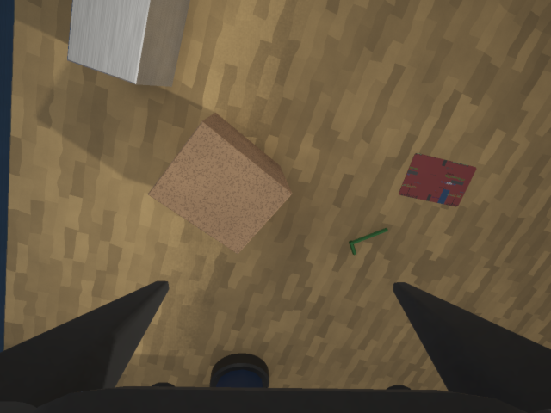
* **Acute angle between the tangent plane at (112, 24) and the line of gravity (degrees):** 90
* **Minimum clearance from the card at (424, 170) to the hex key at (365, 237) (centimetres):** 4.5
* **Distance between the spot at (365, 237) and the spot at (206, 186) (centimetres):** 23.0
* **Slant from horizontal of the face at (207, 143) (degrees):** 0
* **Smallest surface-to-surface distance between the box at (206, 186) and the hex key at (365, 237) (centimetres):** 13.6
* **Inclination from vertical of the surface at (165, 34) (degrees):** 0
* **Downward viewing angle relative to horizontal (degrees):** 68
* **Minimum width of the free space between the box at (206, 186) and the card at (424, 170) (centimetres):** 15.4
